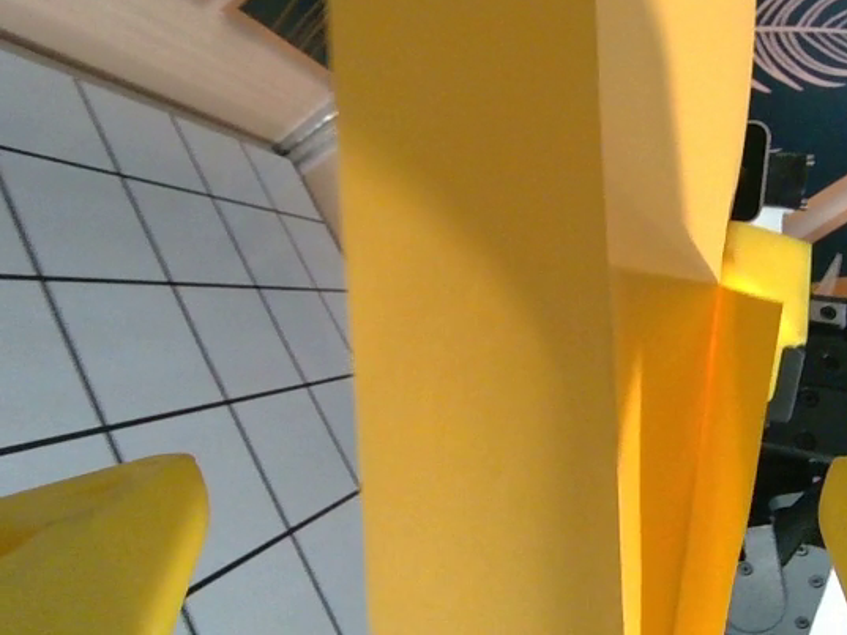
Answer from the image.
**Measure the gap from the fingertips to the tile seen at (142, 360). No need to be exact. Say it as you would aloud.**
thirty-eight centimetres

